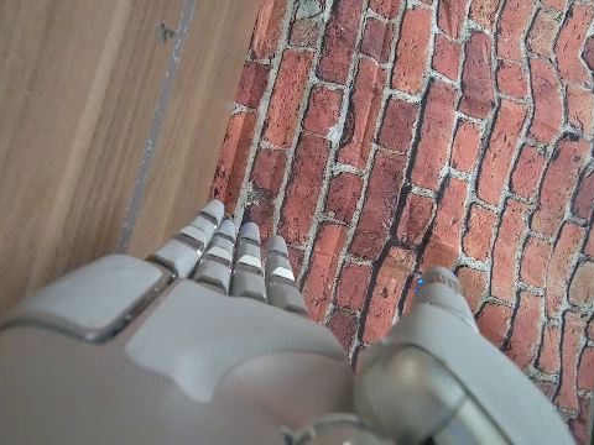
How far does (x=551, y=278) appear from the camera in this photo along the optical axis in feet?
1.920

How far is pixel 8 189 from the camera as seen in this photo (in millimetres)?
112

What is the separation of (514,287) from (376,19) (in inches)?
21.34

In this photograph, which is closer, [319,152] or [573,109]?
[319,152]

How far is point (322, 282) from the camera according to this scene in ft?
1.723

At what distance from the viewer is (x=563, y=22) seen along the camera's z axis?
2.042ft

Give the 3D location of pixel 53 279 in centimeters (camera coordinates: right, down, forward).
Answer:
(-14.3, 3.1, 15.0)

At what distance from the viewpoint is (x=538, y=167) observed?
1.848ft

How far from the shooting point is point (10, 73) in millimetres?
103

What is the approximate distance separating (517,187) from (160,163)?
62.8cm

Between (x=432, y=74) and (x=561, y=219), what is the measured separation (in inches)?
14.41

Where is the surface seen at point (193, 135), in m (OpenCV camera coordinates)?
(-0.129, -0.099, 0.334)

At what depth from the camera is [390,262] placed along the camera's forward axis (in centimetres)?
53.2

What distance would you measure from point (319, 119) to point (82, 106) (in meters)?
0.419

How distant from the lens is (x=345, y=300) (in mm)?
535

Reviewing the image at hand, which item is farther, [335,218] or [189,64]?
[335,218]

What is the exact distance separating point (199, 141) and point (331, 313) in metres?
0.371

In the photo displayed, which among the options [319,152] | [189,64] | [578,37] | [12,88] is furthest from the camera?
[578,37]

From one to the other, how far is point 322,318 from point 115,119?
46.1 cm

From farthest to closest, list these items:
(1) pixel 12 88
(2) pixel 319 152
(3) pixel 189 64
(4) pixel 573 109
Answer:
(4) pixel 573 109
(2) pixel 319 152
(3) pixel 189 64
(1) pixel 12 88

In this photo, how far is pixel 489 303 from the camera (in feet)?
1.768

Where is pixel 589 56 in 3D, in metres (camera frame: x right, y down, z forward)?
(0.597, -0.314, 0.620)

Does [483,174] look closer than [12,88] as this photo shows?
No
